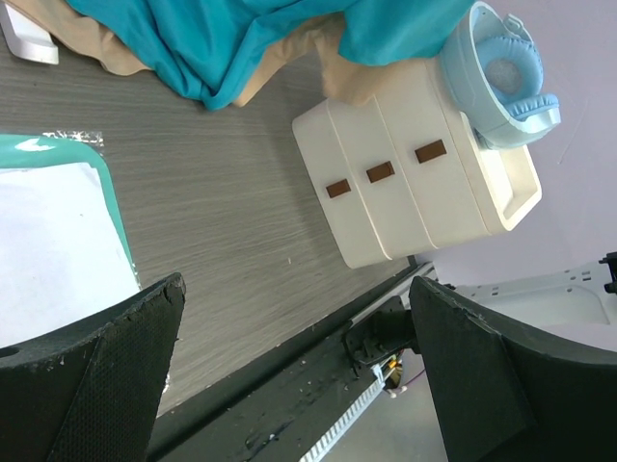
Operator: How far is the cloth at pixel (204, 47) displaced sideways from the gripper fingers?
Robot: 0.114 metres left.
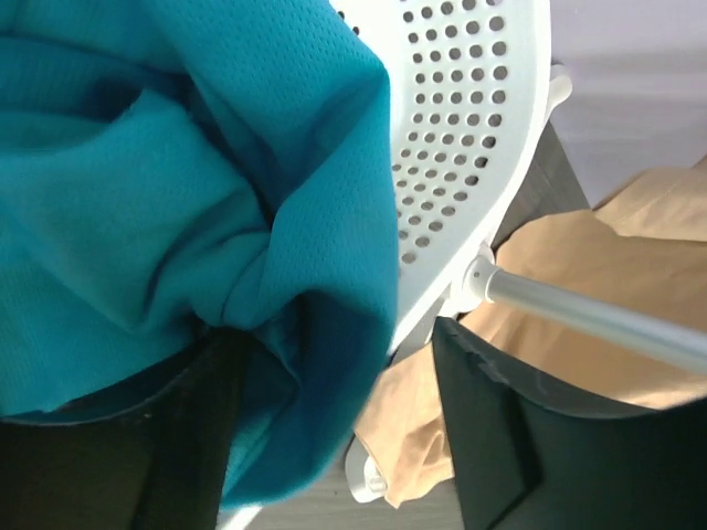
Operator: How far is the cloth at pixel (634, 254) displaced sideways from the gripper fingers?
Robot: 0.247 metres right.
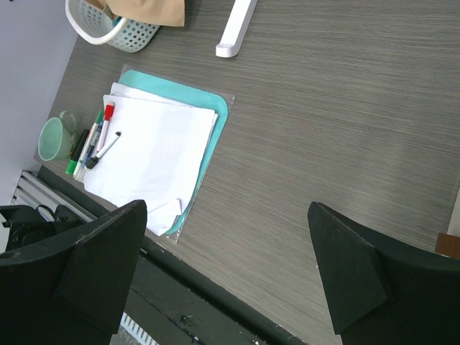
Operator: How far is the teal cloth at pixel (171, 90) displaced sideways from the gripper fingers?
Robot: 0.110 metres left.
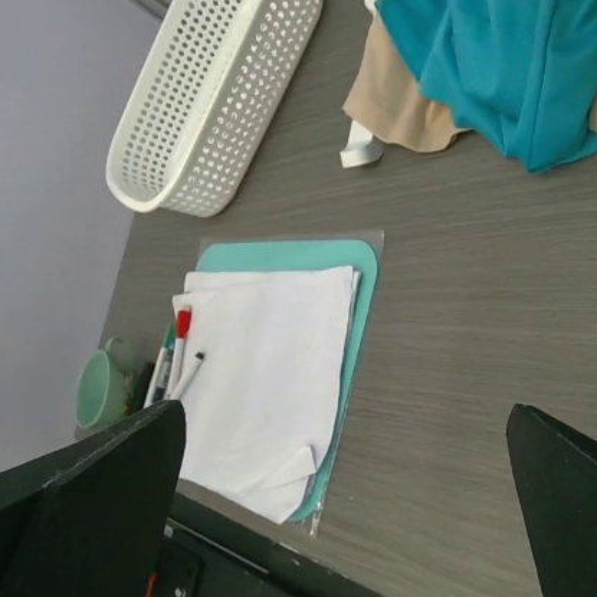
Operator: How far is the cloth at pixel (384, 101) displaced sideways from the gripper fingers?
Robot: 0.029 metres right.
